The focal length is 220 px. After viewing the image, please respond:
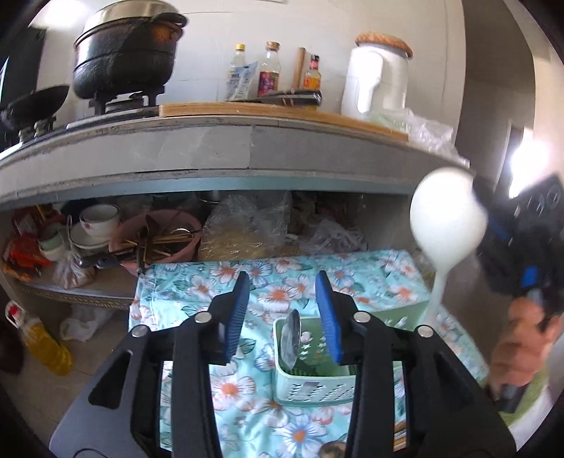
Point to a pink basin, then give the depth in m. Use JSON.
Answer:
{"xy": [159, 240], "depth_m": 0.520}

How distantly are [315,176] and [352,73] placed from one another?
546 mm

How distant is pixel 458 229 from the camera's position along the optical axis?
9.8cm

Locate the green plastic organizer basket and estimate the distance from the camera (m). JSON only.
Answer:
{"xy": [317, 391], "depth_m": 0.154}

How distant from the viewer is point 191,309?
295 millimetres

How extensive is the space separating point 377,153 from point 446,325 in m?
0.351

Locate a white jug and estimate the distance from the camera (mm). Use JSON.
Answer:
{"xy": [377, 81], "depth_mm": 502}

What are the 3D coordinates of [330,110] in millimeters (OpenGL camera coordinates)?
(193, 462, -782)

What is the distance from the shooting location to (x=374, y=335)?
0.210 ft

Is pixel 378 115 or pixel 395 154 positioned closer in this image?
pixel 395 154

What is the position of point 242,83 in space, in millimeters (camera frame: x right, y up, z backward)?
(-121, 420, -541)

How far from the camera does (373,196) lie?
56.8cm

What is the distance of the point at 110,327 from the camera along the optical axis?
61.0 centimetres

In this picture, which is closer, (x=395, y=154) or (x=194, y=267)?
(x=395, y=154)

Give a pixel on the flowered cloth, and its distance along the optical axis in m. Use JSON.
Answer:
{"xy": [219, 384], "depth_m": 0.210}

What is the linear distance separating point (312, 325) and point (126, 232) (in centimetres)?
60.2

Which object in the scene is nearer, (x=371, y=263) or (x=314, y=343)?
(x=314, y=343)

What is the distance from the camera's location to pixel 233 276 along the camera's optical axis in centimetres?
40.0

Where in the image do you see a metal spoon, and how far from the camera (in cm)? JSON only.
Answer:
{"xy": [293, 340], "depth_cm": 13.8}

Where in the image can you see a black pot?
(123,53)

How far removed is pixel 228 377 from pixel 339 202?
63.7 cm

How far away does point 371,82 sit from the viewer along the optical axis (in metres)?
0.513

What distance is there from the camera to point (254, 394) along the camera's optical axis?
208mm
